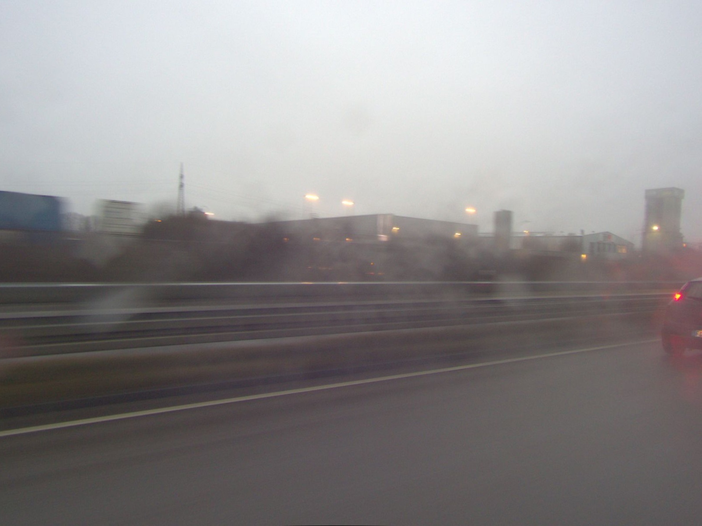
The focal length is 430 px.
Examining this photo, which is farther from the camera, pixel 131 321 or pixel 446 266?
pixel 446 266

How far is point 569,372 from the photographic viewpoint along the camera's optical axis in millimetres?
6346

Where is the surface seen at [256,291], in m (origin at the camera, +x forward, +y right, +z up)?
(5.90, -1.30, -0.38)

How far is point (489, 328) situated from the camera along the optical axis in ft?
29.0

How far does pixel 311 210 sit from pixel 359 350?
2125 centimetres

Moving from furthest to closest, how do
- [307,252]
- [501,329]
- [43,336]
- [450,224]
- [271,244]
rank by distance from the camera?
[450,224], [307,252], [271,244], [501,329], [43,336]

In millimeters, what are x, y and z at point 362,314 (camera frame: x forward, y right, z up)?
(6774, 182, -782)

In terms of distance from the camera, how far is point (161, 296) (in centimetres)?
533

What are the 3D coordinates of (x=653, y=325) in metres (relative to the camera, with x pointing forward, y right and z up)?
(6.50, 4.46, -0.90)

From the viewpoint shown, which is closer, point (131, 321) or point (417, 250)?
point (131, 321)

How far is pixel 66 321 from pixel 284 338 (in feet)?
10.9

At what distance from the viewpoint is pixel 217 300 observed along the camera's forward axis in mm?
6082

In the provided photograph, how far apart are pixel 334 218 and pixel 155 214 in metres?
18.1

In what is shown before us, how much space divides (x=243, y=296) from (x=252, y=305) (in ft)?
2.18

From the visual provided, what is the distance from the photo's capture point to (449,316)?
25.5 ft

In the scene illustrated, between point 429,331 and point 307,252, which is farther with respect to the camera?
point 307,252

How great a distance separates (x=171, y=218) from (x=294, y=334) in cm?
3493

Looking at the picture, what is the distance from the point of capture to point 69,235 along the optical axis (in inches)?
789

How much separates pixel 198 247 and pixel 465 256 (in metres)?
16.5

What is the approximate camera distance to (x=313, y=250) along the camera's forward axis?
930 inches

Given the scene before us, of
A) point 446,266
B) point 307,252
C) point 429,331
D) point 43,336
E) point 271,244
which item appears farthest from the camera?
point 446,266

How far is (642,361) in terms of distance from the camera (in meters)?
6.66

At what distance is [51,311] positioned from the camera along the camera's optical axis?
200 inches
